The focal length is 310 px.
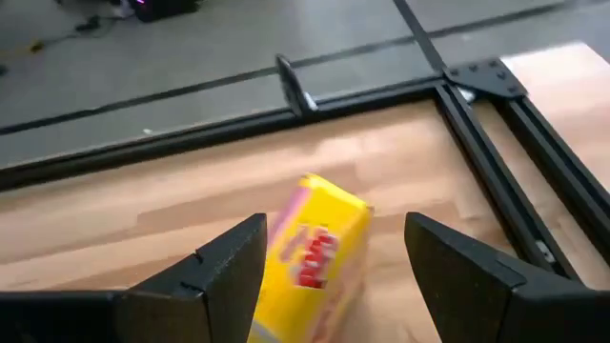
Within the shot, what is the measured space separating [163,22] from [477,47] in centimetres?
235.6

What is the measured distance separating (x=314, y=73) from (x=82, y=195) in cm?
161.5

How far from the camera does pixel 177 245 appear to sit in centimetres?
29.1

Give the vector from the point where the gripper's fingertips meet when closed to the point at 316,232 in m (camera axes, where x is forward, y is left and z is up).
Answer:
(0.026, 0.008, -0.008)

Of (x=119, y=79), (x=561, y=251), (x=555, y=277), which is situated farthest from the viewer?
(x=119, y=79)

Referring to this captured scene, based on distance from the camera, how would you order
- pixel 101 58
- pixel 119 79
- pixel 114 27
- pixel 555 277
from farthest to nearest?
1. pixel 114 27
2. pixel 101 58
3. pixel 119 79
4. pixel 555 277

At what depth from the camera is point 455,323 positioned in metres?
0.08

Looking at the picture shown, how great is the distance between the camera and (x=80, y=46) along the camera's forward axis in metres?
2.50

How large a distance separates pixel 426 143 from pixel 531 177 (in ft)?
0.31

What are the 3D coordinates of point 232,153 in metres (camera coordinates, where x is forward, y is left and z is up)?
(0.347, 0.089, 0.020)

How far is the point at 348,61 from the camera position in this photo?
1842 mm

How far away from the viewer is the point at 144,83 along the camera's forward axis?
205.8 centimetres

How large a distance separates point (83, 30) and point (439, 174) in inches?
134.10

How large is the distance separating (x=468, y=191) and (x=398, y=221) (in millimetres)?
70

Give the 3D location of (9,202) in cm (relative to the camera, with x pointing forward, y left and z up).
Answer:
(35.5, 35.1, -3.5)

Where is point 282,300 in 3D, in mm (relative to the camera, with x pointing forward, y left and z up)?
(125, 12, -52)

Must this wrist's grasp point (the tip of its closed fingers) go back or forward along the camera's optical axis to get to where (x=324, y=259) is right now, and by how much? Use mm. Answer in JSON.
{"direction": "forward", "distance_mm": 23}

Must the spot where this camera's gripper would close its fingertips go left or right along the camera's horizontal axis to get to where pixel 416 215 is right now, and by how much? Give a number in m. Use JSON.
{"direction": "right", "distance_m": 0.024}

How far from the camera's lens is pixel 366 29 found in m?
2.02

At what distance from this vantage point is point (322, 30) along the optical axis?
2.10m

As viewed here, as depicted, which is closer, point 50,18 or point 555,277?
point 555,277

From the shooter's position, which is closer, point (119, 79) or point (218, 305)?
point (218, 305)

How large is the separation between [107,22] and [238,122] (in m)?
3.15

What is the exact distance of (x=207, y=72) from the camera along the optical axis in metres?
2.03

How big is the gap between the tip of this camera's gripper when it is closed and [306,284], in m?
0.04

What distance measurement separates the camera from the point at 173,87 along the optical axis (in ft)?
6.52

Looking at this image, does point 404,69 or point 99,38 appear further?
point 99,38
